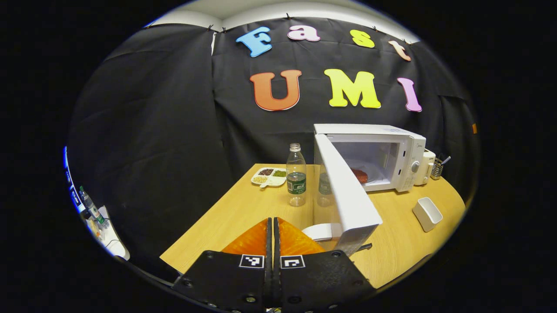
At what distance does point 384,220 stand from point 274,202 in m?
0.365

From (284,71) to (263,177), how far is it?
69.2 centimetres

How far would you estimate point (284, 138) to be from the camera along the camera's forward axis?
77.5cm

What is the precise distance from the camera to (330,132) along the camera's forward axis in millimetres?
367

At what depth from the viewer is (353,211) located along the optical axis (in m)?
0.089

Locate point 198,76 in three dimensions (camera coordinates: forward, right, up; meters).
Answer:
(0.591, -0.476, 0.563)

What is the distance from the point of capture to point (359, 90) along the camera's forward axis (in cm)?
62.9

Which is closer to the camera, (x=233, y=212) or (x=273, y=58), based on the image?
(x=233, y=212)

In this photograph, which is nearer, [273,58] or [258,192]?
[258,192]

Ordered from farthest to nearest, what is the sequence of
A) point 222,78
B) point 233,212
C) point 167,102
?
1. point 222,78
2. point 167,102
3. point 233,212

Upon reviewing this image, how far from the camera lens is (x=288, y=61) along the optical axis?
63.9cm

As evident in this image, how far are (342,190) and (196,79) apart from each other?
91.9 cm

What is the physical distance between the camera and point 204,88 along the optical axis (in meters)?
0.650

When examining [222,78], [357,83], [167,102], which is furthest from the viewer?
[222,78]

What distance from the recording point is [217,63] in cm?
65.6

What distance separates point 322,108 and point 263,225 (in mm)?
756

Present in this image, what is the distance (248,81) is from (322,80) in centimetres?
43.4

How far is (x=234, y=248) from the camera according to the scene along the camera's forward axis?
7.8 centimetres

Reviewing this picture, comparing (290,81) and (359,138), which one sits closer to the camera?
(359,138)

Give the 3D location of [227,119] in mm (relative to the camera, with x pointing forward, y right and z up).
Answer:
(784, -309, 279)

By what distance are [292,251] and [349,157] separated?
1.850ft

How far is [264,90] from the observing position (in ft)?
2.338

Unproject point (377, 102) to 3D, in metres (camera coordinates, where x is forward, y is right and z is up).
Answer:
(0.621, 0.612, 0.396)
